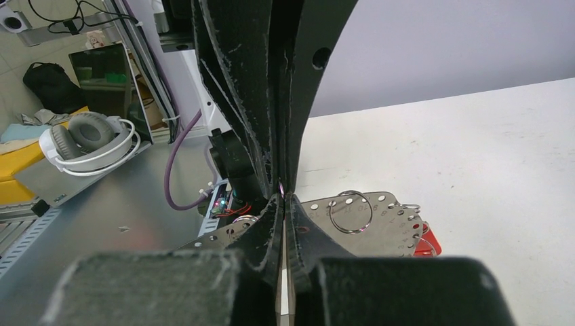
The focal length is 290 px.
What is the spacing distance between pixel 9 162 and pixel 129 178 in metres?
1.93

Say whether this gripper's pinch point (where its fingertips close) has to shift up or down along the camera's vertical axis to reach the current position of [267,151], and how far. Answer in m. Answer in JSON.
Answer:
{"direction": "up", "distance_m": 0.024}

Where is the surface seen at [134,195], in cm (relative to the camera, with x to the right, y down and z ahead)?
(-31.0, 6.0, 58.9)

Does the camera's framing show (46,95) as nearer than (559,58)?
No

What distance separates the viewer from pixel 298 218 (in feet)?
0.35

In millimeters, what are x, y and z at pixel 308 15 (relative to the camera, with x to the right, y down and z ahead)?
(7, -48, 93)

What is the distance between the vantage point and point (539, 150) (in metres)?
0.47

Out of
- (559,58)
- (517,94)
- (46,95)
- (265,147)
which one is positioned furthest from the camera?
(46,95)

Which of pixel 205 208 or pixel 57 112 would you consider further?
pixel 57 112

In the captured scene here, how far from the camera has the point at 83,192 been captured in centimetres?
63.0

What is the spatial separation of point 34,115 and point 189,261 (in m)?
3.10

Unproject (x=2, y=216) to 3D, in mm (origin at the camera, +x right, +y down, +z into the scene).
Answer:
(-587, 104, 597)

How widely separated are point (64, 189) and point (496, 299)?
0.78 m

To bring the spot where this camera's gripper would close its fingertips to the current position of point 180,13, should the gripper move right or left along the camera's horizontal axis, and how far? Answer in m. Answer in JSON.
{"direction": "left", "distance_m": 0.046}

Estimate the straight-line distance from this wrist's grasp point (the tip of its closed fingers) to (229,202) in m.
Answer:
0.38

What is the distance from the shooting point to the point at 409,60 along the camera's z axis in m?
0.69

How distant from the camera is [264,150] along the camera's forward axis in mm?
131

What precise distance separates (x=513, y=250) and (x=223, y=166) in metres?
0.39

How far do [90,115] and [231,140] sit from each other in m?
0.52

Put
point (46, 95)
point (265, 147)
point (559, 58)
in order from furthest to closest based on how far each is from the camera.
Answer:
point (46, 95) → point (559, 58) → point (265, 147)

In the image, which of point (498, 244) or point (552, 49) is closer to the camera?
point (498, 244)

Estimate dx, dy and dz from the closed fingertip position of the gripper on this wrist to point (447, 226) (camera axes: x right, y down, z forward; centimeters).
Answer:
(21.3, 6.3, 23.7)

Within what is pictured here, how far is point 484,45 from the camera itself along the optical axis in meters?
0.66

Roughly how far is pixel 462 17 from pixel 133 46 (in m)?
0.72

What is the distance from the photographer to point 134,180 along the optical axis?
0.63 metres

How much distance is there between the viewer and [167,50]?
0.466ft

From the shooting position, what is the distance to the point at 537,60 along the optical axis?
67.4 cm
